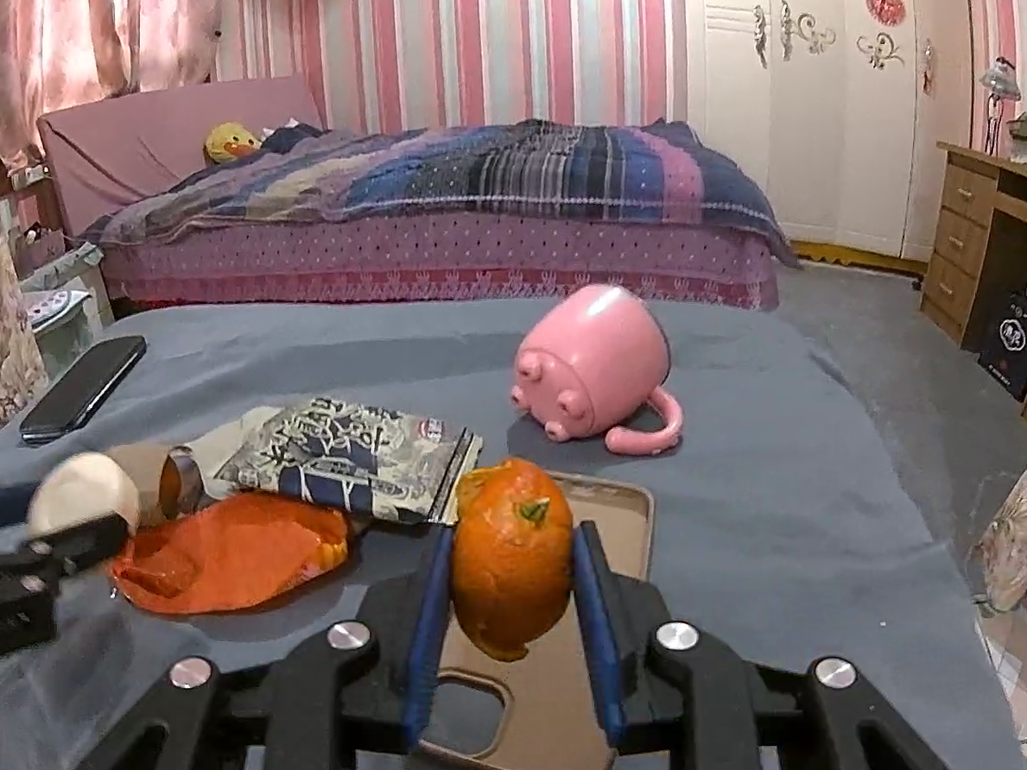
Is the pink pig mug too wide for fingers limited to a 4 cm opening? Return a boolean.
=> True
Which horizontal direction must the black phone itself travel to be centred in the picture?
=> Right
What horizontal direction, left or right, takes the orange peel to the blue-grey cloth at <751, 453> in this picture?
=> Right
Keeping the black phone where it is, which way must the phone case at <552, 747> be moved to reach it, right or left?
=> Left
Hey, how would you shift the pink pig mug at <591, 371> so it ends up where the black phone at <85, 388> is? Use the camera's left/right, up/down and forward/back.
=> Left by 41.5 cm, down by 0.6 cm, forward by 8.1 cm
